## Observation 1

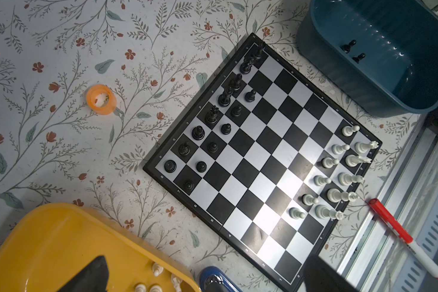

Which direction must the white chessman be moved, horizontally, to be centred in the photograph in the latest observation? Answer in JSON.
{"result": "left"}

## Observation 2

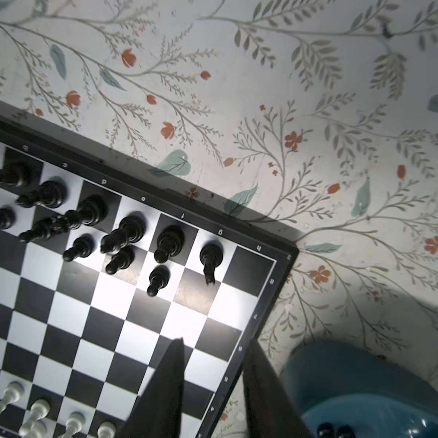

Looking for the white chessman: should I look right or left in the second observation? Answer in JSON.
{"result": "left"}

